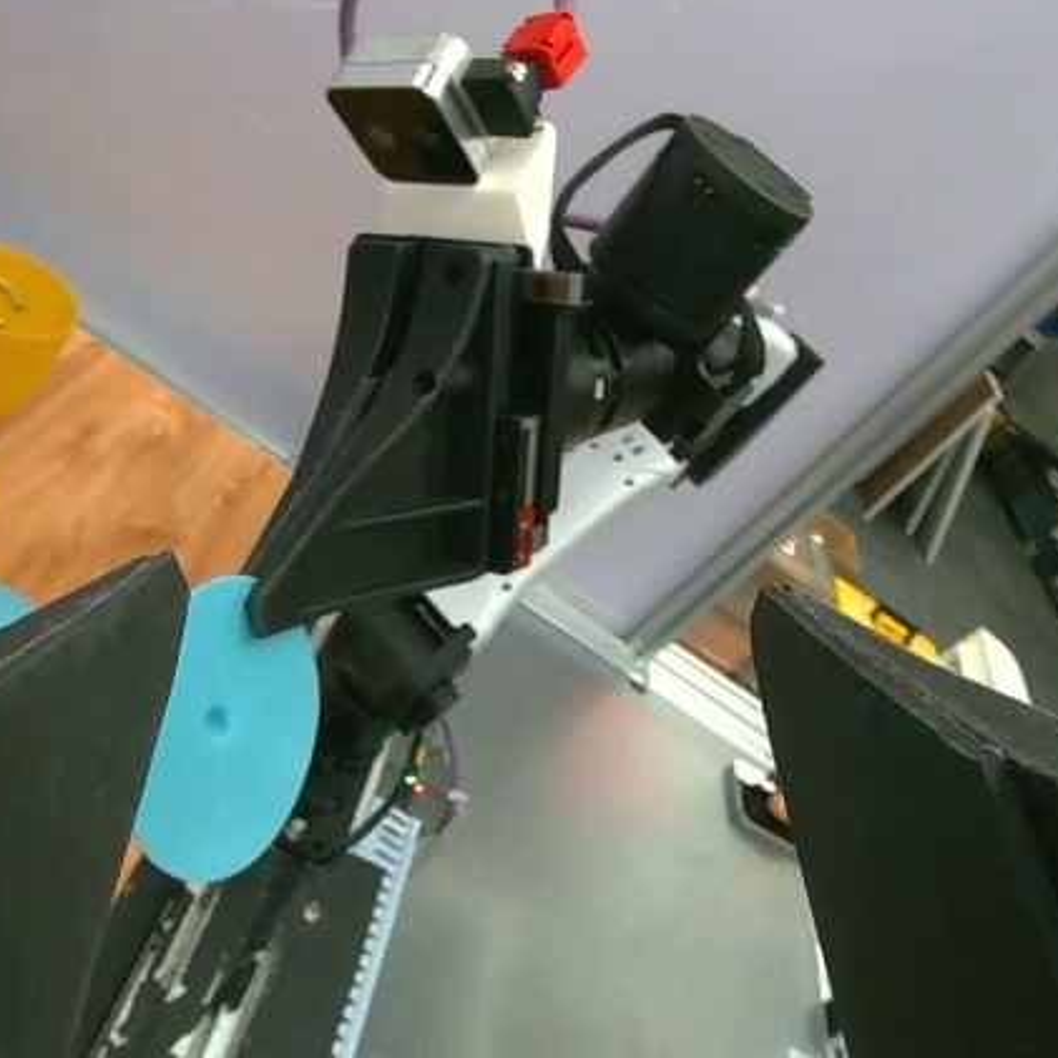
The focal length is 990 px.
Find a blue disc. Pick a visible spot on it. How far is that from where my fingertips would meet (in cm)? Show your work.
Where the fingertips would meet: at (462, 586), depth ≈ 14.9 cm
Blue disc: at (237, 737), depth ≈ 24.8 cm
Ahead = object depth - fingertip depth = 24.8 - 14.9 = 9.9 cm
Right of the fingertips ≈ -5.7 cm
Down from the fingertips ≈ 5.1 cm
Distance = √(ahead² + right² + down²) = √(9.9² + (-5.7)² + 5.1²) = 12.5 cm
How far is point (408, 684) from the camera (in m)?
0.594
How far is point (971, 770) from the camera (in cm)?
8.2
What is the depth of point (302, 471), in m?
0.277
